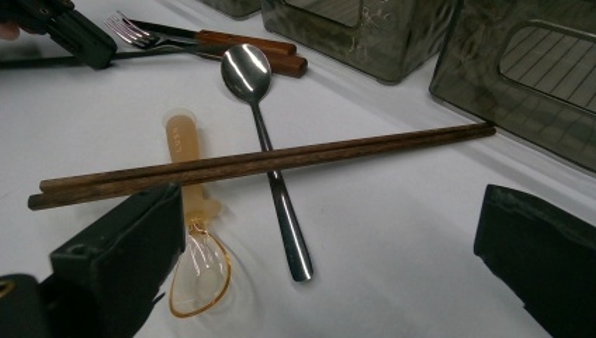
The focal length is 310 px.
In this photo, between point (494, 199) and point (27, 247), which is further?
point (27, 247)

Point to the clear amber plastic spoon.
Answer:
[190,211]

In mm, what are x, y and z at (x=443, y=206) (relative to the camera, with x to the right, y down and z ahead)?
(73, 19, 153)

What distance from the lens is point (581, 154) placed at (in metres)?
0.16

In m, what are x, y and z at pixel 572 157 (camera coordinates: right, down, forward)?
(0.147, -0.006, 0.162)

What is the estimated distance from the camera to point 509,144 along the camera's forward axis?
0.578ft

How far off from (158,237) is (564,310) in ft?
0.29

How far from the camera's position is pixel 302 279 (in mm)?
132

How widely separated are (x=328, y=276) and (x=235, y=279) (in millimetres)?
41

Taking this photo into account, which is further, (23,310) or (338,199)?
(338,199)

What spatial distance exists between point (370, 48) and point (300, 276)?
16.0cm

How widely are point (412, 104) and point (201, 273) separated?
16.4 centimetres

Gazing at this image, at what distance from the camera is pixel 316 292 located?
0.428 ft

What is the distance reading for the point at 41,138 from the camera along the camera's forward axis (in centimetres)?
20.9

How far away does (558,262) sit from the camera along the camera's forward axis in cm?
6.2

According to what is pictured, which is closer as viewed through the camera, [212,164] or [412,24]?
[212,164]

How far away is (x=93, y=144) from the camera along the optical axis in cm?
20.2

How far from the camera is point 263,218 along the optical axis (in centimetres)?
15.5
